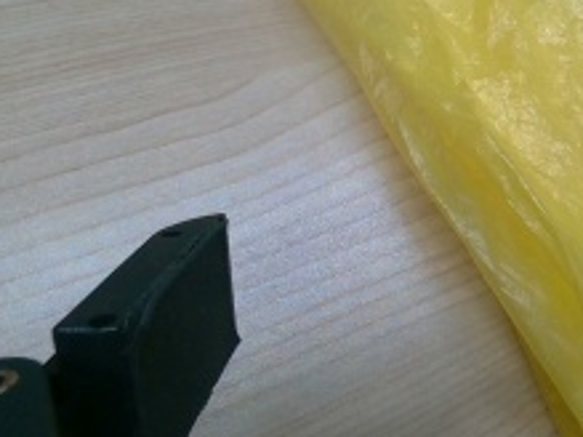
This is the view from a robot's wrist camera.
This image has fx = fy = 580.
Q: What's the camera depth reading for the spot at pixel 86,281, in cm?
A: 13.8 cm
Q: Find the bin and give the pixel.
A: Bin not found
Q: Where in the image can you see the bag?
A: 557,99
